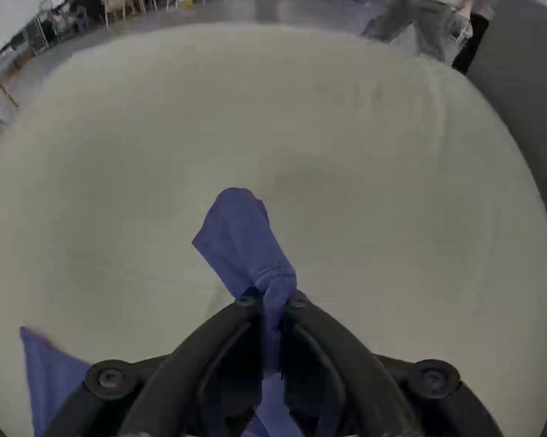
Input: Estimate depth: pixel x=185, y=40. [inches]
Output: 20.7 inches
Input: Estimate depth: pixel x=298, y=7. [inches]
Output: 93.6 inches
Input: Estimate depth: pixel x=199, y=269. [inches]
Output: 9.5 inches
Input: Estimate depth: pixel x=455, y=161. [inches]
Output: 12.7 inches
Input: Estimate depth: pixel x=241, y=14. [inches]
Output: 82.4 inches
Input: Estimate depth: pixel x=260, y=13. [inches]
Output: 83.2 inches
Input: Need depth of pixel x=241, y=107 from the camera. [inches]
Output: 14.1 inches
